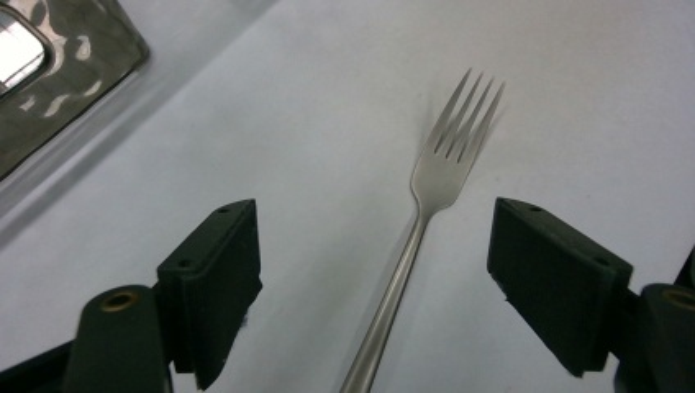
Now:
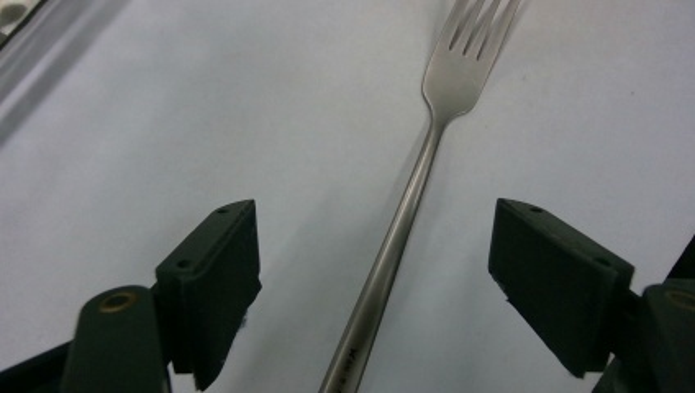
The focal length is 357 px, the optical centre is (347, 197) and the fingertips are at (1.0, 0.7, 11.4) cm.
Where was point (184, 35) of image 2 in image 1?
[211, 128]
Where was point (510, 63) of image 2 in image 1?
[485, 166]
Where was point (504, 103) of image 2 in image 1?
[480, 200]
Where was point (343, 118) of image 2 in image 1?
[342, 206]
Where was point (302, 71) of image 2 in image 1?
[309, 164]
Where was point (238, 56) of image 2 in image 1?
[255, 148]
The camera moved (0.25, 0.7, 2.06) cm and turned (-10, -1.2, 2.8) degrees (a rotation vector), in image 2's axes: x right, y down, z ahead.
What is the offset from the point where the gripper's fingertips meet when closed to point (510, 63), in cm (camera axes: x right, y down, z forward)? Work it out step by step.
Match in image 1: (485, 166)
Lens distortion: small
Corrected for the turn = (485, 166) rotated by (10, 1.2, -2.8) degrees = (495, 94)
Parallax in y = 94 - 63 = 31 px
Pixels from centre = 94 - 197 = -103 px
Depth = (focal length * move down - pixels from centre * move ahead) / parallax = (357 * 0.7 - (-103) * 2.06) / 31 = (249.9 - (-212.18)) / 31 = 462.08 / 31 = 14.9 cm
Right of the camera = (x - centre x) * depth / focal length = (510 - 347) * 14.9 / 357 = 6.8 cm
Down from the camera = (y - centre y) * depth / focal length = (63 - 197) * 14.9 / 357 = -5.6 cm
Offset = (right, down, depth) - fingertips = (6.8, -5.6, 14.9) - (1.0, 0.7, 11.4) = (5.8, -6.3, 3.5) cm
Between the fingers? no
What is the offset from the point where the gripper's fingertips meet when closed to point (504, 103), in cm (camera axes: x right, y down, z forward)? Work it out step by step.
Match in image 1: (480, 200)
Lens distortion: small
Corrected for the turn = (480, 200) rotated by (10, 1.2, -2.8) degrees = (489, 130)
Parallax in y = 130 - 103 = 27 px
Pixels from centre = 130 - 197 = -67 px
Depth = (focal length * move down - pixels from centre * move ahead) / parallax = (357 * 0.7 - (-67) * 2.06) / 27 = (249.9 - (-138.02)) / 27 = 387.92 / 27 = 14.4 cm
Right of the camera = (x - centre x) * depth / focal length = (504 - 347) * 14.4 / 357 = 6.3 cm
Down from the camera = (y - centre y) * depth / focal length = (103 - 197) * 14.4 / 357 = -3.8 cm
Offset = (right, down, depth) - fingertips = (6.3, -3.8, 14.4) - (1.0, 0.7, 11.4) = (5.3, -4.5, 3.0) cm
Between the fingers? no
